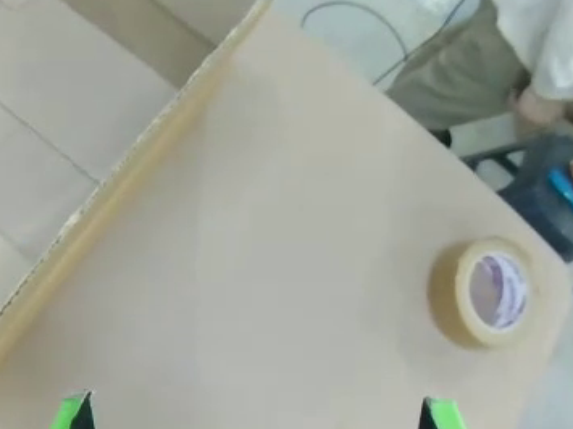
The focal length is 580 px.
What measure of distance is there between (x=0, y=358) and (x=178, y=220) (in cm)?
20.1

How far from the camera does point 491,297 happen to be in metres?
0.576

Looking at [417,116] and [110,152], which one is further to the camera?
[417,116]

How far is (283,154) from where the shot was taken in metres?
0.577

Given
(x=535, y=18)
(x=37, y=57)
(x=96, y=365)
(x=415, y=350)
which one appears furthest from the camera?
(x=535, y=18)

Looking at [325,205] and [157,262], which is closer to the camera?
[157,262]

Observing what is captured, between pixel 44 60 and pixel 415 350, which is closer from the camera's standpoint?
pixel 44 60

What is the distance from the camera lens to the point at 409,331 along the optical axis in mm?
579

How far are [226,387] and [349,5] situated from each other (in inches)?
60.35

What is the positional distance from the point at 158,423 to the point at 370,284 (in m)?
0.244

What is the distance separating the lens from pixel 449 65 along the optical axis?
1.103 m

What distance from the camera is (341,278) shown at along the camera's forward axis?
0.568 m

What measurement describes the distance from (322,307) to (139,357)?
0.178m

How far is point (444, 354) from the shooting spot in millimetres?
588

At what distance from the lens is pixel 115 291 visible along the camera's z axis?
49.4 centimetres

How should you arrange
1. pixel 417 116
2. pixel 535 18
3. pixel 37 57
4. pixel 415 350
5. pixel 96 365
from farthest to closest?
pixel 417 116, pixel 535 18, pixel 415 350, pixel 37 57, pixel 96 365

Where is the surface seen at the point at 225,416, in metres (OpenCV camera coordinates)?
(-0.053, 0.181, 0.501)

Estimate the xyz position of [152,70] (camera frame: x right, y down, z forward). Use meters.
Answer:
(-0.129, -0.143, 0.553)

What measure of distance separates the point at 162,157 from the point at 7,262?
16.8 centimetres

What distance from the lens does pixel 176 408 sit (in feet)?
1.604

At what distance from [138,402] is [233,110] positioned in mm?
291

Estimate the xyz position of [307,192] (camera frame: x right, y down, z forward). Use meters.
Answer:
(0.021, -0.021, 0.576)

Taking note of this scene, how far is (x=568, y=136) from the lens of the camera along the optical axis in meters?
1.426
